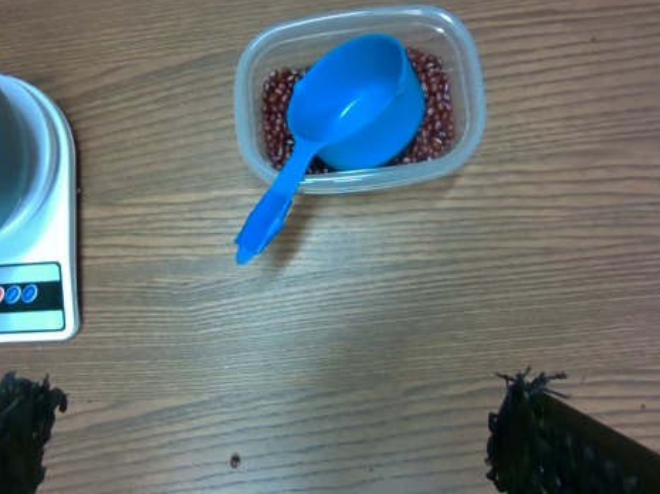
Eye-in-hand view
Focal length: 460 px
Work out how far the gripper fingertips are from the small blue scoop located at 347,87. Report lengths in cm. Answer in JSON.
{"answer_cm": 28.8}
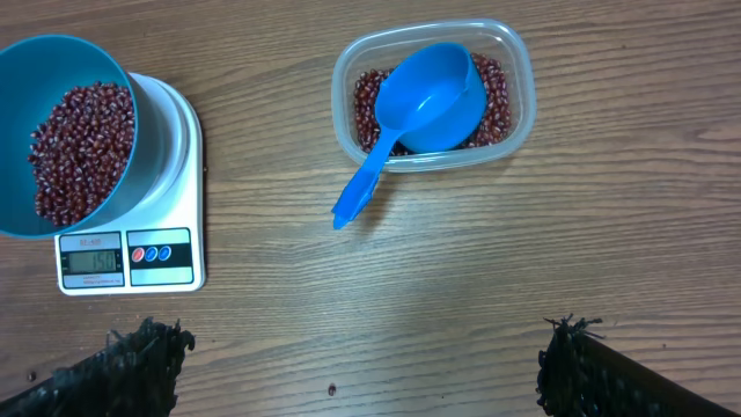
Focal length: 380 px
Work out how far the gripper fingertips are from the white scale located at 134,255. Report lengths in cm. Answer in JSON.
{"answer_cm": 35.9}
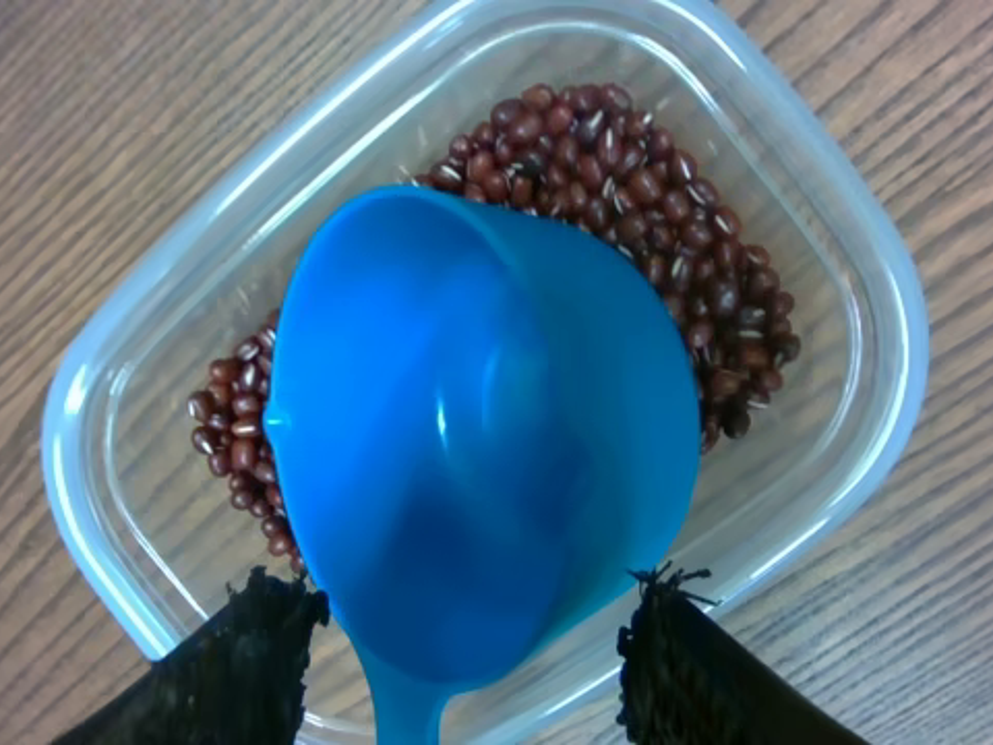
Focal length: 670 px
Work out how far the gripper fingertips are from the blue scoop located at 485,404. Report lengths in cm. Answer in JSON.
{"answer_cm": 6.1}
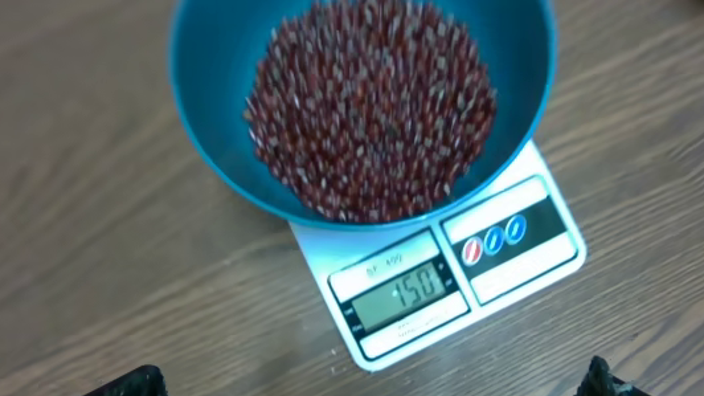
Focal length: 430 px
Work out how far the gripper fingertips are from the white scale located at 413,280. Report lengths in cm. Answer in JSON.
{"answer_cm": 15.8}
